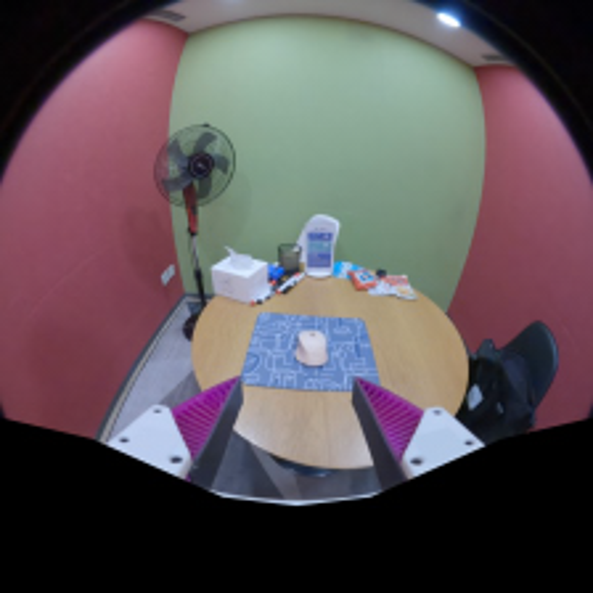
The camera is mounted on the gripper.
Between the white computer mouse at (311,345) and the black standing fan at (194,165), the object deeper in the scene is the black standing fan.
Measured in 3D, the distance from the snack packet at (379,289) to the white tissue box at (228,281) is fifty-one centimetres.
